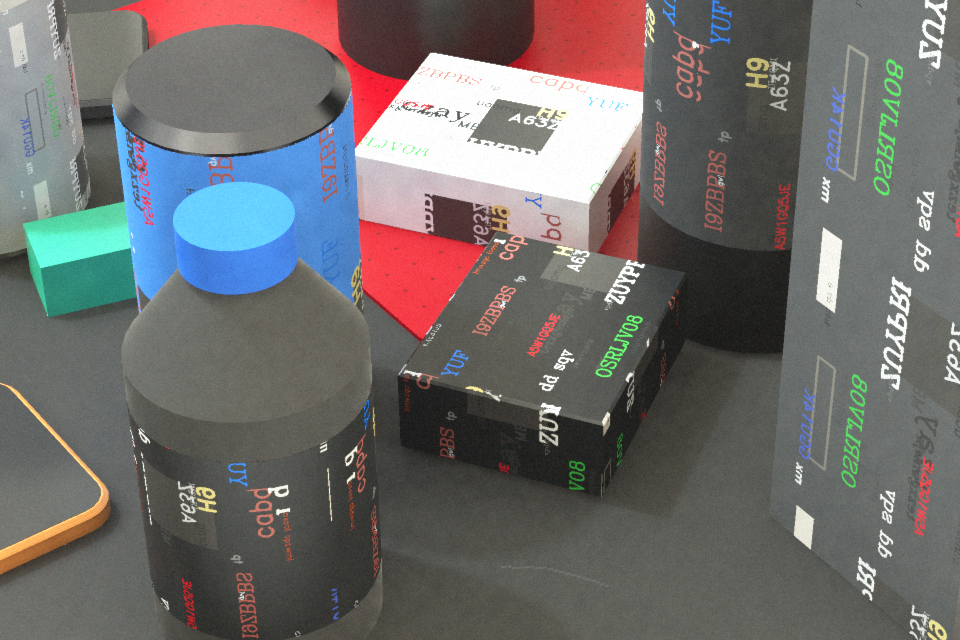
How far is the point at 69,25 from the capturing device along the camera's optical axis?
34.66 inches

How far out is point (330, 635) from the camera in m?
0.616

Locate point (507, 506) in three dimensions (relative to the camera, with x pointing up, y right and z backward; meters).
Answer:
(-0.055, 0.008, -0.672)

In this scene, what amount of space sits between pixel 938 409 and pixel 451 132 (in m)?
0.251

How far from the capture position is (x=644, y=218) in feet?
2.394

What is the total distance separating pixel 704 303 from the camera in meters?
0.720

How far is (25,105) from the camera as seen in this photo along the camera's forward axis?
0.741m

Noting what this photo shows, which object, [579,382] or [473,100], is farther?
[473,100]

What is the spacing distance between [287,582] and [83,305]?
188 mm

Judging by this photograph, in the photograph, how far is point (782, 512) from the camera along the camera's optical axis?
0.660 meters

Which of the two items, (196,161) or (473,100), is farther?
(473,100)

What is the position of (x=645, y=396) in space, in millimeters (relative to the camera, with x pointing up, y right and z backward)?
(-23, 50, -695)

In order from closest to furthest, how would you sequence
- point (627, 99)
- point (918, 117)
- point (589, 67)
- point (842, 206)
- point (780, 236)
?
point (918, 117) → point (842, 206) → point (780, 236) → point (627, 99) → point (589, 67)

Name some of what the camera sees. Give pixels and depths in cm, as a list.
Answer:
- bottle [254,433]: 56.5 cm

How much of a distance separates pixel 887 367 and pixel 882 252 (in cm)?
3.3

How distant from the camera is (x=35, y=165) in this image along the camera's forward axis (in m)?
0.755

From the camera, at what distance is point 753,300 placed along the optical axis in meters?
0.713

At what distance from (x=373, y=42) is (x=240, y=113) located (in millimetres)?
247
